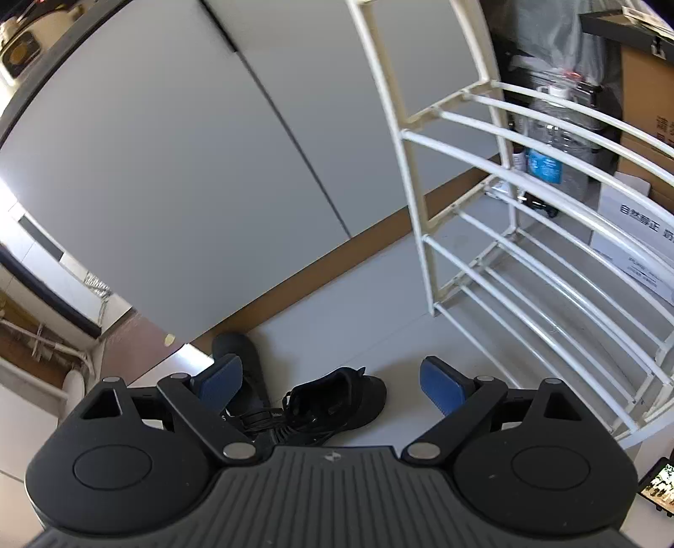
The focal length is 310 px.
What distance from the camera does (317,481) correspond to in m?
0.049

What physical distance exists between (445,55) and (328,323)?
626mm

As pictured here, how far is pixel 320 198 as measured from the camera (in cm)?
59.7

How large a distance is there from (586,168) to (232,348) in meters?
0.703

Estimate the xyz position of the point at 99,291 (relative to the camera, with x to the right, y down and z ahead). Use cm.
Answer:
(-129.0, 2.7, 134.4)

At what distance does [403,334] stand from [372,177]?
32.0 cm

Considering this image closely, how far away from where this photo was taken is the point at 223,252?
60.0 centimetres

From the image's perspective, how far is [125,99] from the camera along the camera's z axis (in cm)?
34.2

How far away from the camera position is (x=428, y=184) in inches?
25.90

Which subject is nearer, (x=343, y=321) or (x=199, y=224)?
(x=199, y=224)

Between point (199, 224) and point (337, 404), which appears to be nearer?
point (337, 404)

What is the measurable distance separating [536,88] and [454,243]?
1.544 feet

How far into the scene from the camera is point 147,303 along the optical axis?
23.93 inches

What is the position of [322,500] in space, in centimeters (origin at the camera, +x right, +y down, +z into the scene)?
(-0.2, 3.6, 4.4)

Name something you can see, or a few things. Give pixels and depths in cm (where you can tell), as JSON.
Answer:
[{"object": "rack", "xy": [526, 252]}, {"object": "large water bottle", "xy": [547, 139]}, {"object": "phone", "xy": [657, 489]}, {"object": "white carton", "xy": [637, 219]}, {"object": "sneaker", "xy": [337, 400], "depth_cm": 47.6}, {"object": "cardboard box", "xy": [644, 105]}]

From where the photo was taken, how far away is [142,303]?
599 mm

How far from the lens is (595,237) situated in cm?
45.5
